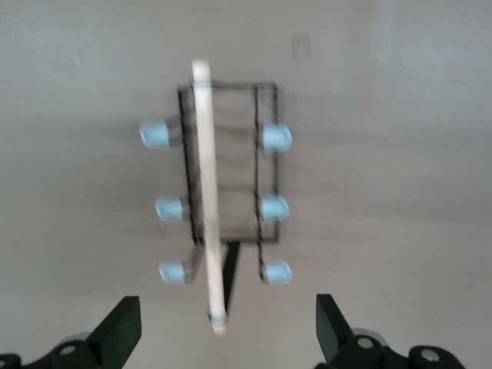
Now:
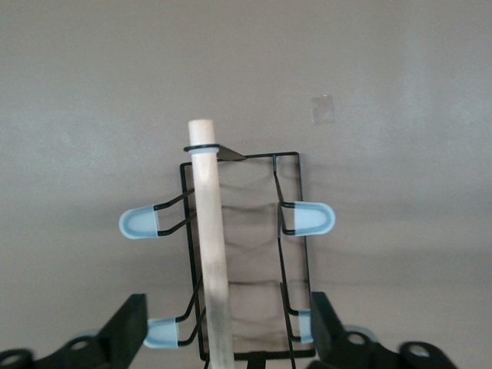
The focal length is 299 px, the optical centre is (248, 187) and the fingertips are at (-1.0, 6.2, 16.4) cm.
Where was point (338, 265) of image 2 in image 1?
[301, 178]
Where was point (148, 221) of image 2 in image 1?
[162, 136]
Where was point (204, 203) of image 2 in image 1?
[203, 128]
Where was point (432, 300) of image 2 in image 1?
[368, 208]
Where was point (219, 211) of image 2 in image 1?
[213, 134]
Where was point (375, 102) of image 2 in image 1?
[344, 44]
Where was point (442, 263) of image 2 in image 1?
[379, 181]
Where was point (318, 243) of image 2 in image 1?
[287, 161]
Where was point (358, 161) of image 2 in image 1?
[325, 94]
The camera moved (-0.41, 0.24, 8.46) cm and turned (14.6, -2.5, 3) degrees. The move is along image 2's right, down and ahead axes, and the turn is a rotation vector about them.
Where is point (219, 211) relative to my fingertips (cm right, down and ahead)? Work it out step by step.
Match in image 1: (213, 134)
Lens distortion: small
With the camera's turn undone = (213, 134) rotated by (-14.6, 2.5, -3) degrees = (226, 212)
Shift in x = 226 − 219 = 7 px, too small to triangulate
Estimated depth ≈ 15.8 cm
Right of the camera = (x − centre x) × depth / focal length = (219 − 248) × 15.8 / 299 = -1.5 cm
Down from the camera = (y − centre y) × depth / focal length = (211 − 187) × 15.8 / 299 = 1.3 cm
Offset = (right, down, depth) − fingertips = (-1.5, 1.3, 15.8) − (-1.0, 6.2, 16.4) = (-0.5, -4.9, -0.6) cm
Between the fingers? no
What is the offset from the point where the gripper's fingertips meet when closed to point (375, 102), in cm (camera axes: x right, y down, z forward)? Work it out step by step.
Match in image 1: (344, 44)
Lens distortion: small
With the camera's turn undone = (344, 44) rotated by (-14.6, 2.5, -3) degrees = (345, 123)
Shift in x = 345 − 375 = -30 px
Pixels from centre = 345 − 248 = 97 px
Depth = (focal length × move right − pixels from centre × move ahead) / shift = (299 × (-0.41) − 97 × 8.46) / (-30) = (-122.59 − 820.62) / (-30) = -943.21 / (-30) = 31.4 cm
Right of the camera ≈ 13.5 cm
Down from the camera ≈ -9.1 cm
Offset = (right, down, depth) − fingertips = (13.5, -9.1, 31.4) − (-1.0, 6.2, 16.4) = (14.5, -15.3, 15.0) cm
Between the fingers? no
